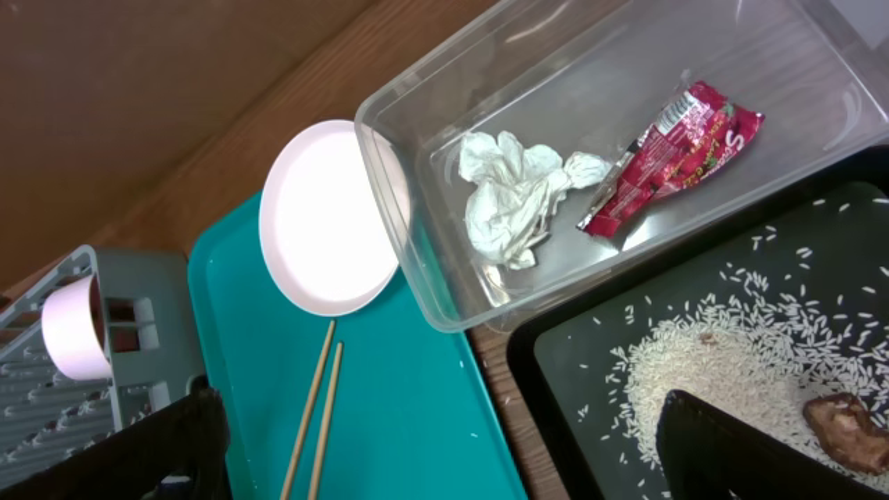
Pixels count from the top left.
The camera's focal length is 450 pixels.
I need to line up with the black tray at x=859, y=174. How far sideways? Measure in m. 0.260 right
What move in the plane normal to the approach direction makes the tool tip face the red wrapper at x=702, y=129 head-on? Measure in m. 0.181 right / 0.016 up
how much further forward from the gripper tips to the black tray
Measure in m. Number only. 0.204
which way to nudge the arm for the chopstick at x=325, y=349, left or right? left
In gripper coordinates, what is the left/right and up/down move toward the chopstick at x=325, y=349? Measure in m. 0.115 left / 0.203 down
